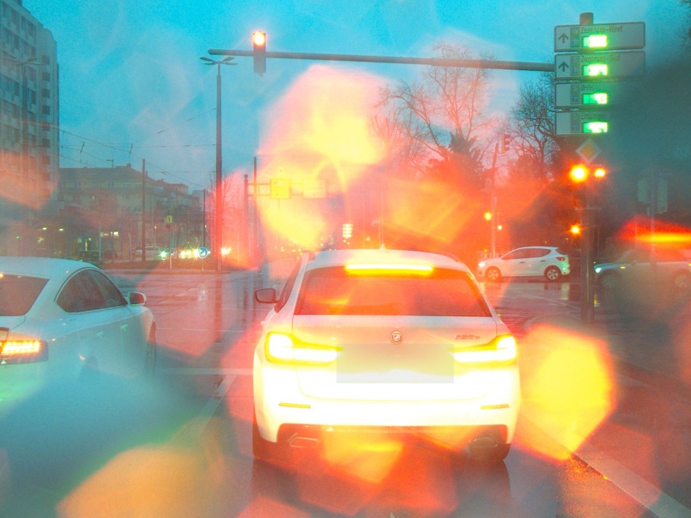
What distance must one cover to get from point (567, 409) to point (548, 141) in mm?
12486

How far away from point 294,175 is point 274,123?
4585 mm

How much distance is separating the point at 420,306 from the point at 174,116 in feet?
133

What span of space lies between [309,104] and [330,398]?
65.0 meters

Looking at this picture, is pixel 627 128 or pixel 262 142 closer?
pixel 627 128

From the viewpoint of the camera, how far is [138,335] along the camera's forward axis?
24.9 ft

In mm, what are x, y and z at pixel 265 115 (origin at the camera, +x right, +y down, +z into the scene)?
(-6963, -11858, 68234)

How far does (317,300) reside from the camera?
487 cm

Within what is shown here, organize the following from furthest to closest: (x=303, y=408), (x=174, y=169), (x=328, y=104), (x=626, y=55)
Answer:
(x=328, y=104)
(x=174, y=169)
(x=626, y=55)
(x=303, y=408)

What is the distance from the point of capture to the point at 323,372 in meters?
4.86

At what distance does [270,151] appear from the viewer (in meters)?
68.8

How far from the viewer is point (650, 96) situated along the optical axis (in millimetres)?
16086

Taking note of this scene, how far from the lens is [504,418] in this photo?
4.87 metres

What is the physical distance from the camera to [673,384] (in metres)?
9.24

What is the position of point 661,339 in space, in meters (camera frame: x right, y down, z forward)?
(5.13, 1.25, 12.94)

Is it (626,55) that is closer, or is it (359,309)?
(359,309)

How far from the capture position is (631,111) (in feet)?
53.1

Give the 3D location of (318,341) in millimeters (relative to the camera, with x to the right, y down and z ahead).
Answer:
(-165, 486, 4879)

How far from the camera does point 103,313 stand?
670cm

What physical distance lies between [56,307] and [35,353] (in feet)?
1.91

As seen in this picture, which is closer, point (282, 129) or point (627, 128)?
point (627, 128)

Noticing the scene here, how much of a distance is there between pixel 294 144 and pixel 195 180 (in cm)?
2540

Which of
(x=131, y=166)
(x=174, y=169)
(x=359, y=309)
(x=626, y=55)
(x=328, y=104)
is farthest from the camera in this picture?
(x=328, y=104)
